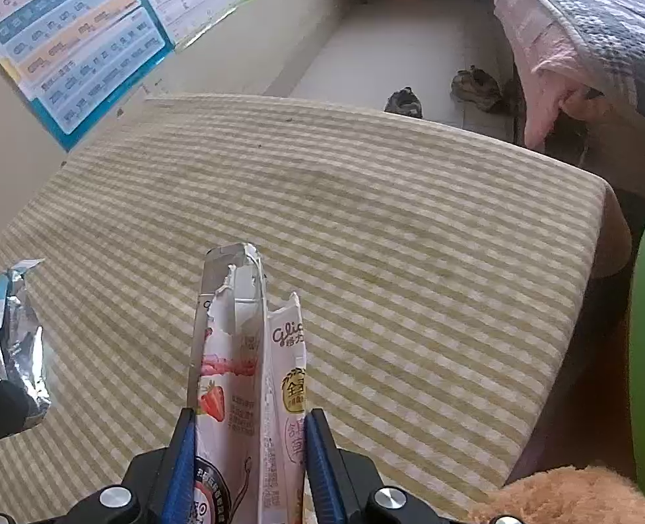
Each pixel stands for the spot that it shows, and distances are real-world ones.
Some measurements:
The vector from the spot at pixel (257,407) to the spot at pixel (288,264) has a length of 141 millimetres.
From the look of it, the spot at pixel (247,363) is 114 millimetres from the camera.
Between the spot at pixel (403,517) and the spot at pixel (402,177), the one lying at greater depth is the spot at pixel (402,177).
